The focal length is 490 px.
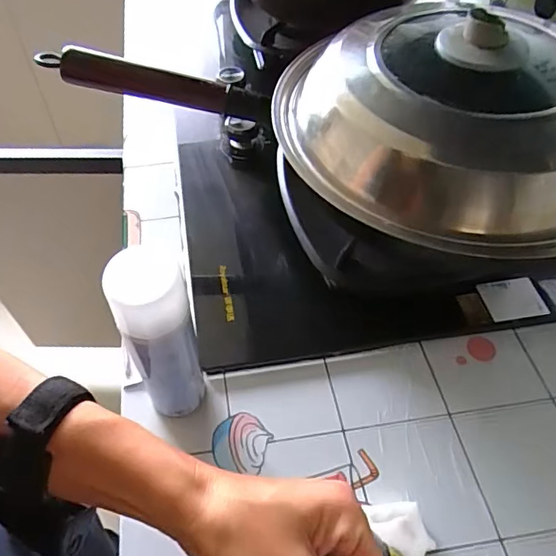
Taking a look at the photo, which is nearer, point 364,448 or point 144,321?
point 144,321

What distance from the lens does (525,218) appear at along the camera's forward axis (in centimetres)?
35.9

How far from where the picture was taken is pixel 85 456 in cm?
25.8

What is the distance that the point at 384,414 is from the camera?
46.6 cm

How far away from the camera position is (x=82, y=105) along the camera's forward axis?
5.102 feet

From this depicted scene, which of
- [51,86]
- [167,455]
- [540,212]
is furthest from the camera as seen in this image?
[51,86]

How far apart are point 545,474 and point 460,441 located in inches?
2.72

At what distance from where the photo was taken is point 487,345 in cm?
50.7

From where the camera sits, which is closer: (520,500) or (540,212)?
(540,212)

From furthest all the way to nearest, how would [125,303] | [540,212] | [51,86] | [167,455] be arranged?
[51,86], [540,212], [125,303], [167,455]

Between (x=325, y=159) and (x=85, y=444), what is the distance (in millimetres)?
282

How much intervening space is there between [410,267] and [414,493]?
205 millimetres

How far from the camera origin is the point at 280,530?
0.244 metres

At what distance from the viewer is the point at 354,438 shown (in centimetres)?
45.2

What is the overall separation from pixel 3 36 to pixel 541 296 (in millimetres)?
1633

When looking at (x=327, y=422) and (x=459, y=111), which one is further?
(x=327, y=422)

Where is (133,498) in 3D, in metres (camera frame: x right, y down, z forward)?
(-0.075, 0.113, 0.256)

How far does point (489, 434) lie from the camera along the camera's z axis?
0.460 meters

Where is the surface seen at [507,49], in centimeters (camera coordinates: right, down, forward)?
(17.5, -17.6, 37.2)

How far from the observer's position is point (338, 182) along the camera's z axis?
40.1 centimetres

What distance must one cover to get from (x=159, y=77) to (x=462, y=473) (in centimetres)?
44.3

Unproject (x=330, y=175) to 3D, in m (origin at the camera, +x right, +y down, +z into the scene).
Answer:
(0.044, -0.087, 0.404)

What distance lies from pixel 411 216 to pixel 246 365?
210 millimetres
